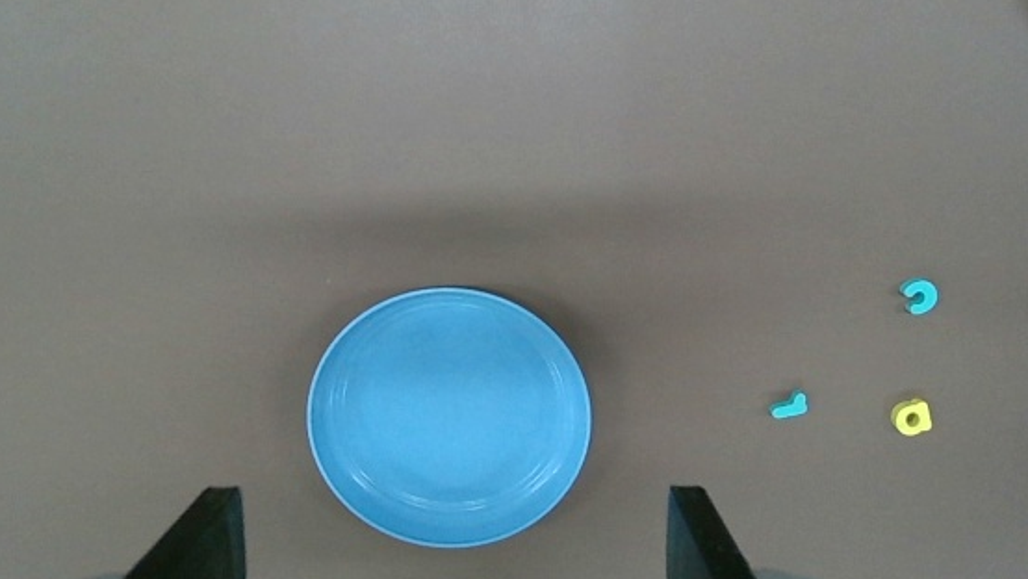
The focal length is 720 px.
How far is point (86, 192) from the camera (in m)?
0.49
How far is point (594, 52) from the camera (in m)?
0.47
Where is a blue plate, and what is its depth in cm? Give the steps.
Pixel: (449, 412)
Opposite edges: (308, 417), (589, 417)
Apparent size = 589 - 308 = 281 px
Physical size ≈ 19.6 cm
Distance from the camera = focal length × physical size / apparent size = 720 × 19.6 / 281 = 50.2 cm
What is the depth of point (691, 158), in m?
0.49
